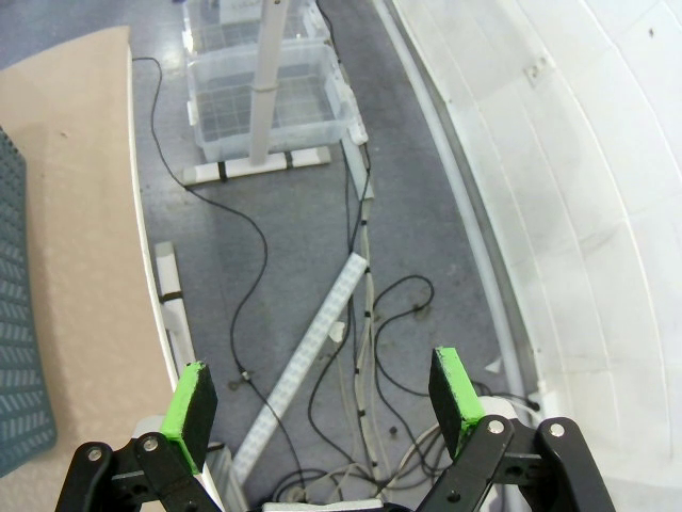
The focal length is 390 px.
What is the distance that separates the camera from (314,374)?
3.792 ft

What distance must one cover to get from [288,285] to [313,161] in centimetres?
43.5

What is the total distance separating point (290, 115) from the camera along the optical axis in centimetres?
134.6

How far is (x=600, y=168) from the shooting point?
840 millimetres

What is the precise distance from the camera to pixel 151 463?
0.269ft

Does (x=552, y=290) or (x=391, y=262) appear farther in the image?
(x=391, y=262)

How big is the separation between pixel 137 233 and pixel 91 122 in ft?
0.436

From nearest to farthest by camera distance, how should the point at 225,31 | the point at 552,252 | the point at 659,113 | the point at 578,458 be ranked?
the point at 578,458
the point at 659,113
the point at 552,252
the point at 225,31

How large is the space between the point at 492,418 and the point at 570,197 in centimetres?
110.3

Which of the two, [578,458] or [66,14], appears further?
[66,14]

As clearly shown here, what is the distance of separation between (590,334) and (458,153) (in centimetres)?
82.4

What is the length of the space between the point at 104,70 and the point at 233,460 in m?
1.066

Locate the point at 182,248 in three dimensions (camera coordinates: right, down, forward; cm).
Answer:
(-50.0, -6.0, 115.8)

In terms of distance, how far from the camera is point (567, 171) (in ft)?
3.124

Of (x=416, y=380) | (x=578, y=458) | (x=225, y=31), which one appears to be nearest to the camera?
(x=578, y=458)

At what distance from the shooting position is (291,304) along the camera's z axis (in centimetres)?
119.2

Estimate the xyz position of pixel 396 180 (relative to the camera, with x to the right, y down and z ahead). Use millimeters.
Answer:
(202, -310, 1369)

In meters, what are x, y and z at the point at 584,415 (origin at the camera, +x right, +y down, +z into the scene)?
(0.788, 0.480, 1.017)

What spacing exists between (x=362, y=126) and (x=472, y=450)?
137.5cm

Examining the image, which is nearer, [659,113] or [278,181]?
[659,113]

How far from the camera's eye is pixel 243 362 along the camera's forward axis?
1.121 meters

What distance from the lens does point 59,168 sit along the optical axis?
285 mm

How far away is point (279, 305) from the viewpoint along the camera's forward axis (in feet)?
3.882
